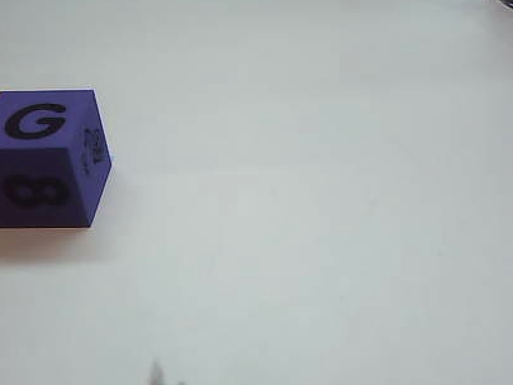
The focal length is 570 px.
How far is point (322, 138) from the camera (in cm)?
34.5
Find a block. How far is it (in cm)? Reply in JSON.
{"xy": [36, 152], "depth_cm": 26.7}
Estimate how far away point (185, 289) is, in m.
0.262
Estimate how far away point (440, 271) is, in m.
0.261
